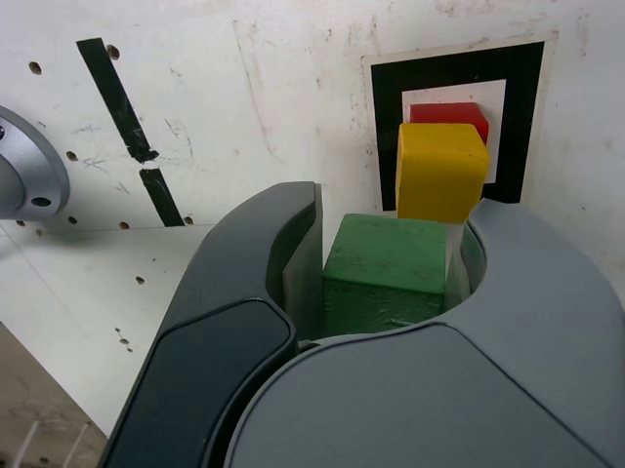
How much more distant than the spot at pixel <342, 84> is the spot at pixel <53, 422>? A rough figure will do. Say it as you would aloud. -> Two hundred centimetres.
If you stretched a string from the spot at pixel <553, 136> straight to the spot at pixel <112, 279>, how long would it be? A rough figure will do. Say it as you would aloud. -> Forty centimetres.
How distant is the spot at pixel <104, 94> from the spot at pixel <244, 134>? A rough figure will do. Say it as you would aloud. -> Ten centimetres.
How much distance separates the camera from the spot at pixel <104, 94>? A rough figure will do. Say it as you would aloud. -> Twenty-seven centimetres.
